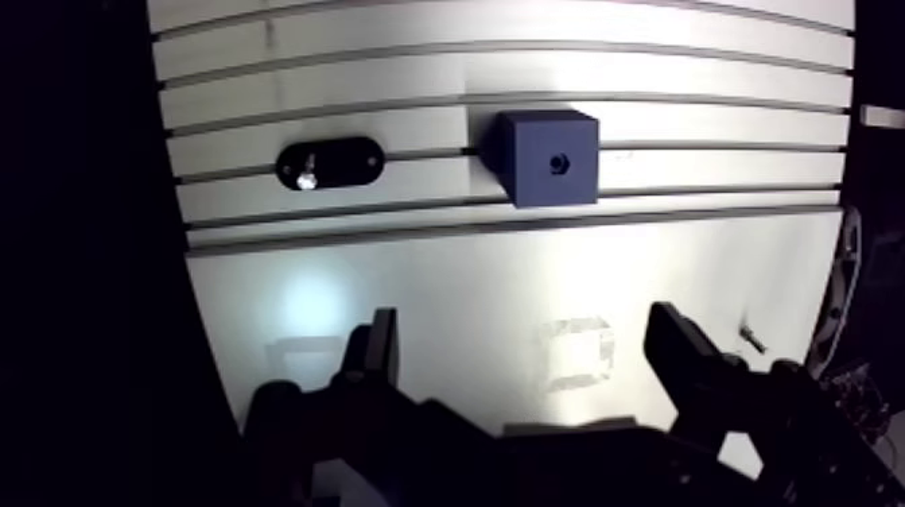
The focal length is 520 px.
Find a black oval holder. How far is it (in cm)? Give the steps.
Pixel: (331, 163)
Edge pixels: (274, 167), (386, 158)
Apparent size = sqrt((386 - 274)^2 + (167 - 158)^2) = 112 px
Physical size: about 10.7 cm
Distance = focal length * physical size / apparent size = 520 * 10.7 / 112 = 49.7 cm
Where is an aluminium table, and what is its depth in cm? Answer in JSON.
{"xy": [445, 310], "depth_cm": 53.8}
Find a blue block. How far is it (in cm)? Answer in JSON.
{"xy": [546, 159], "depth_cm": 41.9}
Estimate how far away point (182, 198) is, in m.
0.485
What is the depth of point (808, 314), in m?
0.573
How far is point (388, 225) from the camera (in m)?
0.510
